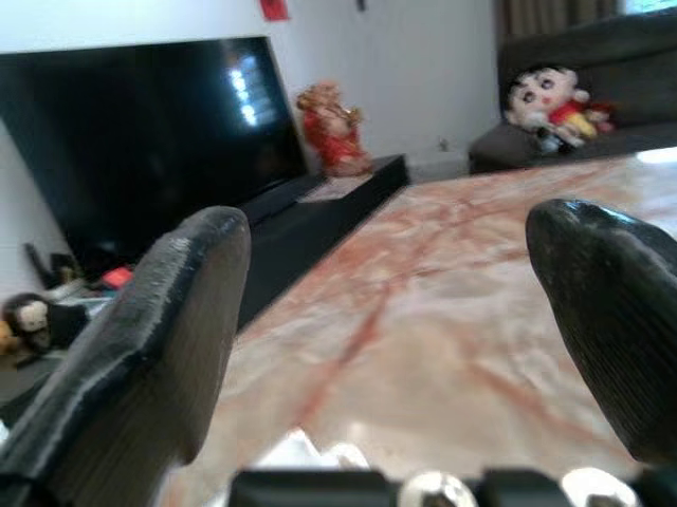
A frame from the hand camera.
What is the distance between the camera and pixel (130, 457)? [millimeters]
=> 62 mm
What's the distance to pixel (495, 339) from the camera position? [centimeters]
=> 33.7 cm
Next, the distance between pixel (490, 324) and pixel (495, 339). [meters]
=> 0.021 m
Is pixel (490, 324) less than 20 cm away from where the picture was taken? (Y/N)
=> N
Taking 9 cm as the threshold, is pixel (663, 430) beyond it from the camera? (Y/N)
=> N
